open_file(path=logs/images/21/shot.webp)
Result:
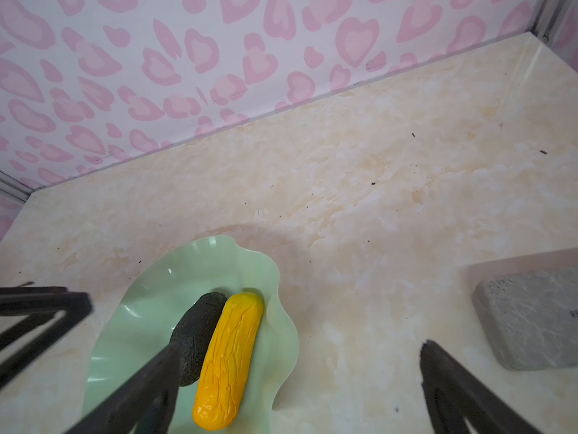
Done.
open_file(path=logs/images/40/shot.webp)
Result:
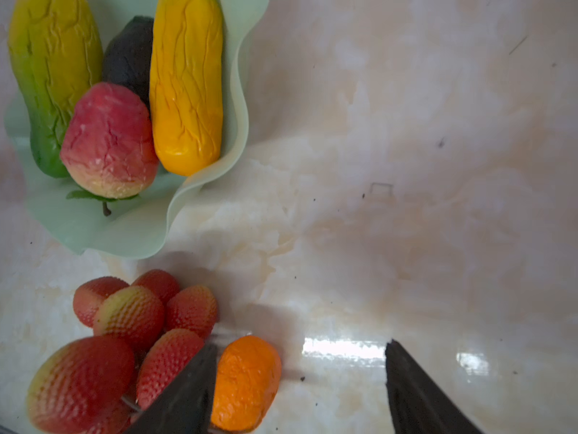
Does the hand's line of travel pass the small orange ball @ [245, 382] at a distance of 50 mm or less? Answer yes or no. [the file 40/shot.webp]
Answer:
No.
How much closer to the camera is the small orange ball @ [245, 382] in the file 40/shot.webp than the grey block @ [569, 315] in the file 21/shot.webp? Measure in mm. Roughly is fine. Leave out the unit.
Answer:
45
